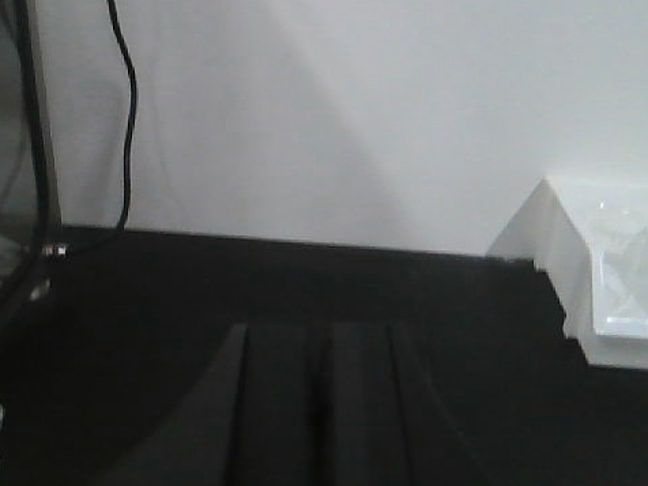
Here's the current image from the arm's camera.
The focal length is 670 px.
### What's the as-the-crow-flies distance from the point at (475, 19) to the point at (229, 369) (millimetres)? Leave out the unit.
686

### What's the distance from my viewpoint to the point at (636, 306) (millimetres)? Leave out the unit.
749

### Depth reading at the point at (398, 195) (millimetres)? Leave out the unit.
811

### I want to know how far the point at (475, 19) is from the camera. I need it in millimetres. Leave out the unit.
710

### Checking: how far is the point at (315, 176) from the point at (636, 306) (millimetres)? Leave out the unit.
386

